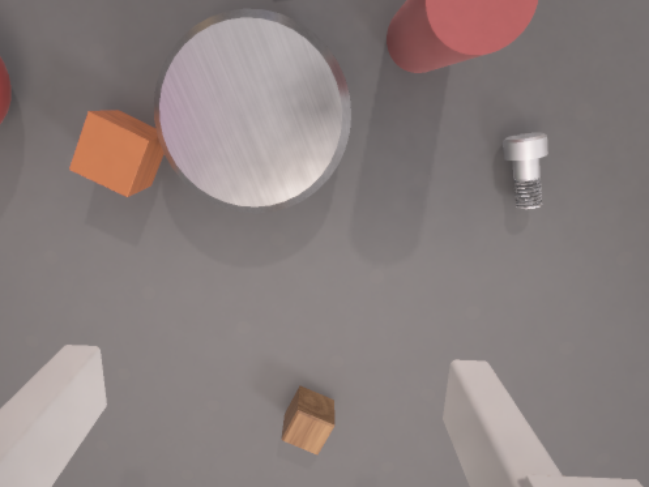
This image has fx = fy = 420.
the surface at [298, 84] distance from lens: 16.8 centimeters.
the block seen at [118, 152] depth from viewpoint: 18.3 centimeters.
greater camera distance (the bolt seen at [526, 166], the cube seen at [308, 421]): The cube.
the surface at [486, 214] depth: 22.2 centimeters.
the cylinder seen at [466, 4] vs the surface at [520, 289] closest: The cylinder seen at [466, 4].
which farther the surface at [162, 251] vs the surface at [342, 447]: The surface at [342, 447].
shallower of the surface at [563, 88] and the surface at [611, 400]: The surface at [563, 88].
